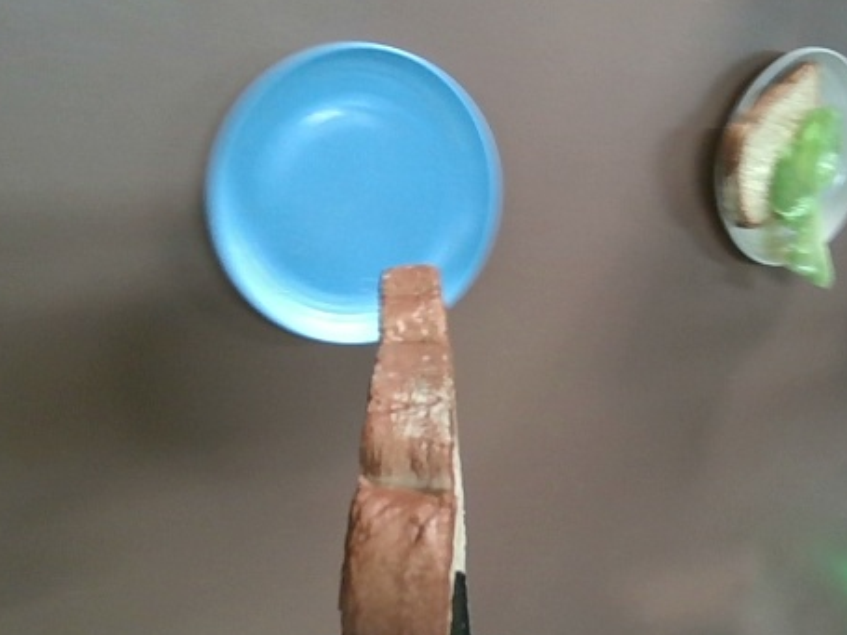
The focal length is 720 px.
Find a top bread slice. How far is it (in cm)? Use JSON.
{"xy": [756, 140], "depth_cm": 60.0}
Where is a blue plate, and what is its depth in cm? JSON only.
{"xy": [354, 168], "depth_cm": 48.8}
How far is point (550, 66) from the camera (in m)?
0.540
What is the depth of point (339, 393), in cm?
54.3
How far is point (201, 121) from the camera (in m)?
0.439
